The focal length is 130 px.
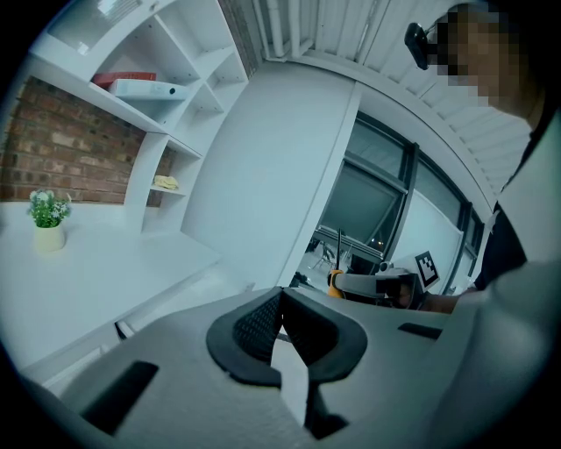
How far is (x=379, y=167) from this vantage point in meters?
1.175

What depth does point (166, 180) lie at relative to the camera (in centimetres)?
56.3

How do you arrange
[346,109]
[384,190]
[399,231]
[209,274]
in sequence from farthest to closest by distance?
[384,190], [399,231], [346,109], [209,274]

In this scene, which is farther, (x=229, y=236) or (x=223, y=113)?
(x=229, y=236)

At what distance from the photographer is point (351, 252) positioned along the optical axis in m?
1.253

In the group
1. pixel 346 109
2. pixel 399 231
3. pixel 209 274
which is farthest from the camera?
pixel 399 231

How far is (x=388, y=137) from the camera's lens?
126.8cm

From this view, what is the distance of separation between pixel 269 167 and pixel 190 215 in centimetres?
80.5

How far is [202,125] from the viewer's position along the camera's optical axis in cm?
68.3

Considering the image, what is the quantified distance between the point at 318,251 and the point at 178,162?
1.492 m

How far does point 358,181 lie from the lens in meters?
1.280

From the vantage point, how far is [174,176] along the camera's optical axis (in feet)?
2.344

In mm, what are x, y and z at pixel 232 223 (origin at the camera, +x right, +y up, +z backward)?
(-382, -9, -1016)

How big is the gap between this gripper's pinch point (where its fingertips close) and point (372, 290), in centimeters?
12.9

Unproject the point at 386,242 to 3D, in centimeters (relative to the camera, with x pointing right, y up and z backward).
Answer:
(116.4, -22.7, -123.1)

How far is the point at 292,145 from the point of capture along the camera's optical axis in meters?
0.971

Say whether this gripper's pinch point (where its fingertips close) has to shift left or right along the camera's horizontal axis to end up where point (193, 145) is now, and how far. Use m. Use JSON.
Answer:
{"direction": "left", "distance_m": 0.497}

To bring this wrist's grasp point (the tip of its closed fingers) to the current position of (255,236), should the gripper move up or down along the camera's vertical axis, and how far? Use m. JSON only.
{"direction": "down", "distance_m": 0.058}

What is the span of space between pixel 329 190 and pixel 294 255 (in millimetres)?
572

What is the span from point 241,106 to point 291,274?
5.184 feet

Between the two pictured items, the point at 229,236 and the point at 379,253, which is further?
the point at 379,253

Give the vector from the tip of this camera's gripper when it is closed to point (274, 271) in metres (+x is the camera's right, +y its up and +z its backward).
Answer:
(-0.056, -0.345, -0.916)

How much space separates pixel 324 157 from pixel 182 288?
123.0 cm

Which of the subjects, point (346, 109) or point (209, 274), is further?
point (346, 109)

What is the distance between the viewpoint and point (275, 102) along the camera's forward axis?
958 mm

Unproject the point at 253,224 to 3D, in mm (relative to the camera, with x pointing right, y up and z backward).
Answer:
(-209, -16, -1009)

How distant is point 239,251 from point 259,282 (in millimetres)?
310
